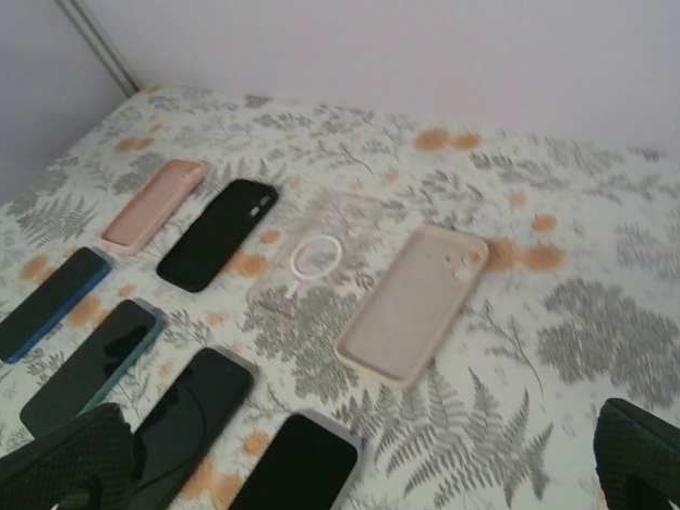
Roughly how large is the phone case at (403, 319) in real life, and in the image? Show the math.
Physical span ≈ 15.2 cm
Endpoints: (367, 372), (462, 233)
Span in the image = √((462 - 367)² + (372 - 233)²) = 168 px
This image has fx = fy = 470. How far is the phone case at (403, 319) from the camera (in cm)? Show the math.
Distance = focal length · physical span / span in the image = 470 · 15.2 / 168 = 42.5 cm
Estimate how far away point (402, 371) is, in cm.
36.7
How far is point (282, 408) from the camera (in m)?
0.38
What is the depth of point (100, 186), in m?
0.68
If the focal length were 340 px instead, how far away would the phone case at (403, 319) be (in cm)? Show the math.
Distance = focal length · physical span / span in the image = 340 · 15.2 / 168 = 30.8 cm
